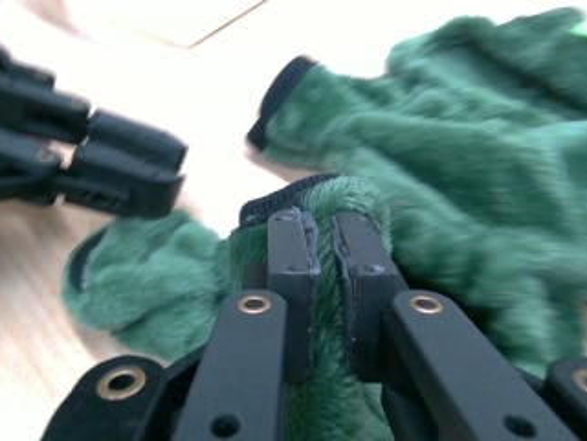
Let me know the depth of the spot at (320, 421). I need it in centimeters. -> about 8.5 centimeters
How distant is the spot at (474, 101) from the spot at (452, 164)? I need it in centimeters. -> about 4.8 centimeters
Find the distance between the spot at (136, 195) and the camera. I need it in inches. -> about 5.7 inches
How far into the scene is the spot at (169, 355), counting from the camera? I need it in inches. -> about 4.8 inches
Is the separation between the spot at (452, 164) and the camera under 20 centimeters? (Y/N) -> Y
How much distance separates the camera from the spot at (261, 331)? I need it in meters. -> about 0.063 meters
